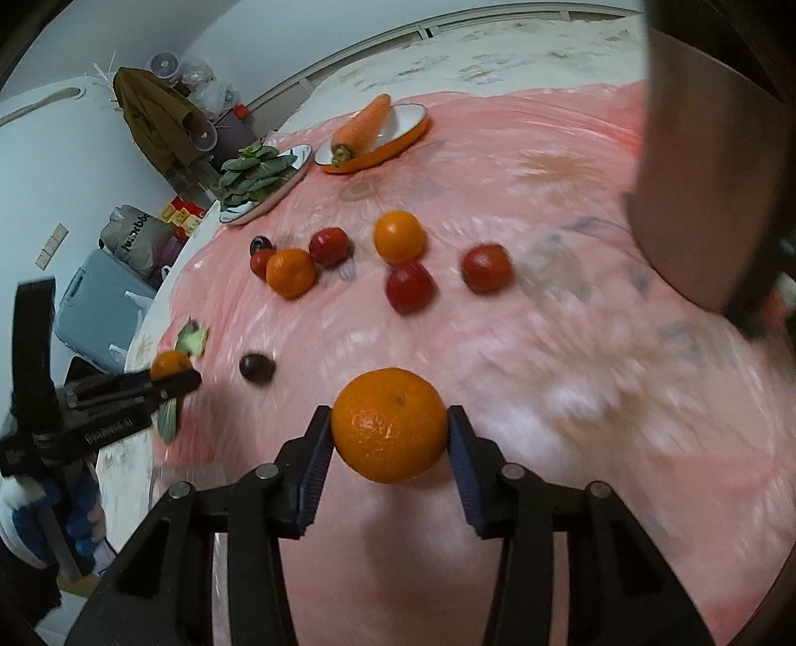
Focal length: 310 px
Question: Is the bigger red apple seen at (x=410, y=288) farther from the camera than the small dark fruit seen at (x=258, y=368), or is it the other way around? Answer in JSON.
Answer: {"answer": "small dark fruit"}

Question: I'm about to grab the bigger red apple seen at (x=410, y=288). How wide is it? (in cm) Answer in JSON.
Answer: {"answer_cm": 3.1}

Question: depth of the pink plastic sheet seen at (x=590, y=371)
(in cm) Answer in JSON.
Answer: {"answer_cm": 13.1}

